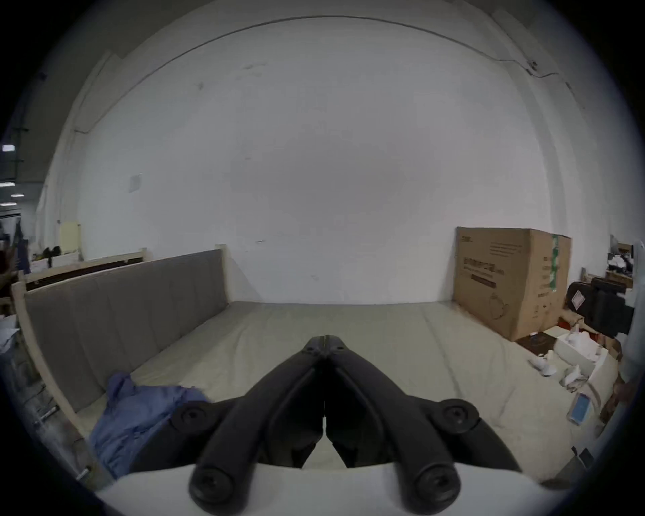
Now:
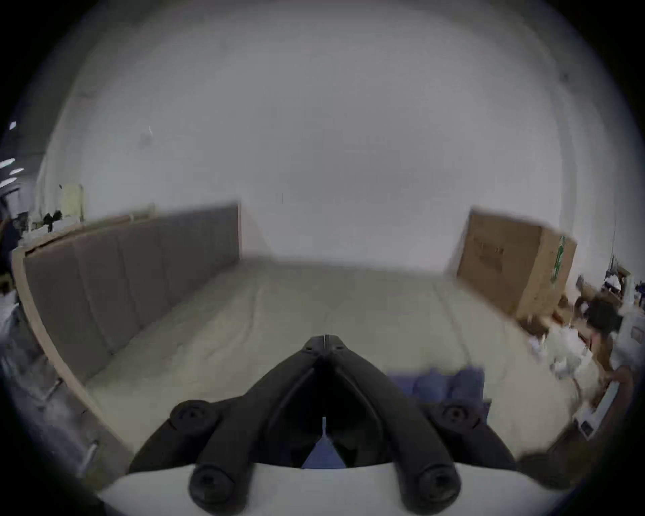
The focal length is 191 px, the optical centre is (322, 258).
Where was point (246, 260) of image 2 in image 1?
[234, 306]
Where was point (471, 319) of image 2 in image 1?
[465, 346]
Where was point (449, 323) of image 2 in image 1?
[439, 355]
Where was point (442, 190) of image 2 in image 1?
[424, 216]
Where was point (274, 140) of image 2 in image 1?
[254, 186]
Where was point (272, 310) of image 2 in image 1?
[252, 355]
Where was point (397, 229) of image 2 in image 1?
[382, 262]
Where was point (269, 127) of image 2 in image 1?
[249, 173]
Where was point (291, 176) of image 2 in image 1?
[272, 220]
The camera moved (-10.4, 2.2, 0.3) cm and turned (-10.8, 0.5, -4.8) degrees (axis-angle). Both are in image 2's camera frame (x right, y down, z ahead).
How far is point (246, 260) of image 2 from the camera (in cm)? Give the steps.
Match in image 1: (234, 306)
Lens distortion: too large to triangulate
Estimated depth: about 114.1 cm
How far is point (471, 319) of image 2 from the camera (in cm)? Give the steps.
Match in image 1: (465, 346)
Lens distortion: too large to triangulate
Estimated depth: about 63.6 cm
